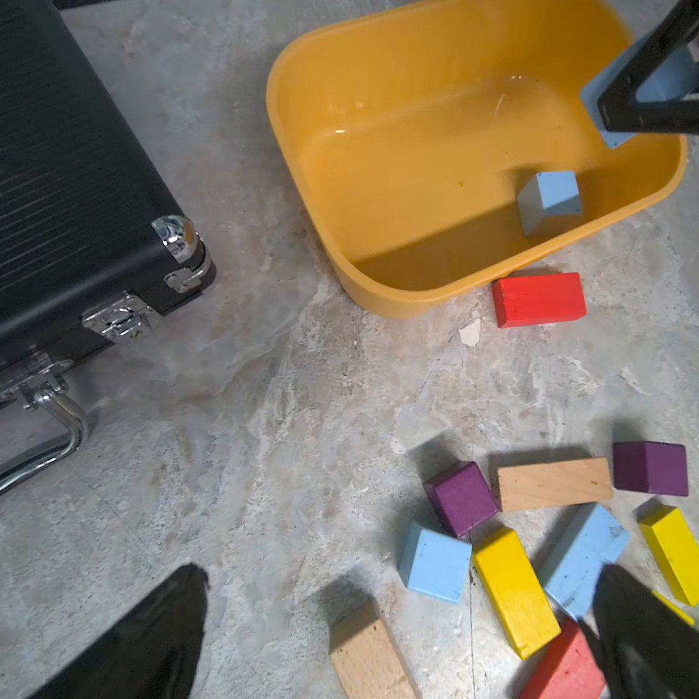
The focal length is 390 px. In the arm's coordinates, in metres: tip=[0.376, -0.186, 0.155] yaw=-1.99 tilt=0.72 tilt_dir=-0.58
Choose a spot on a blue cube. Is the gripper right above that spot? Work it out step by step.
Blue cube: pixel (434, 554)
Where the gripper would land: (364, 507)
Offset right in the picture ≈ 0.036 m
Offset up in the picture ≈ -0.020 m
Picture right, in the arm's axes = (cos(yaw), sin(yaw)) = (cos(-1.99), sin(-1.99)) = (-0.407, -0.913)
Picture up, in the arm's axes = (-sin(yaw), cos(yaw)) = (0.913, -0.407)
Move = offset right × picture right + offset up × picture up = 0.036 × (-0.407, -0.913) + (-0.020) × (0.913, -0.407) = (-0.033, -0.025) m
Goal = tip + move = (0.376, -0.186) + (-0.033, -0.025) = (0.343, -0.211) m
Distance to move = √((-0.033)² + (-0.025)²) = 0.041 m
Lined up (within 0.02 m)? 0.041 ≥ 0.02, so no
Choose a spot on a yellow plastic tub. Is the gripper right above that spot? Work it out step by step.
Yellow plastic tub: pixel (423, 103)
Where the gripper would land: (364, 507)
Offset right in the picture ≈ 0.038 m
Offset up in the picture ≈ 0.271 m
Picture right, in the arm's axes = (cos(yaw), sin(yaw)) = (cos(-1.99), sin(-1.99)) = (-0.407, -0.913)
Picture up, in the arm's axes = (-sin(yaw), cos(yaw)) = (0.913, -0.407)
Move = offset right × picture right + offset up × picture up = 0.038 × (-0.407, -0.913) + 0.271 × (0.913, -0.407) = (0.232, -0.145) m
Goal = tip + move = (0.376, -0.186) + (0.232, -0.145) = (0.608, -0.331) m
Distance to move = √(0.232² + (-0.145)²) = 0.274 m
Lined up (within 0.02 m)? 0.274 ≥ 0.02, so no
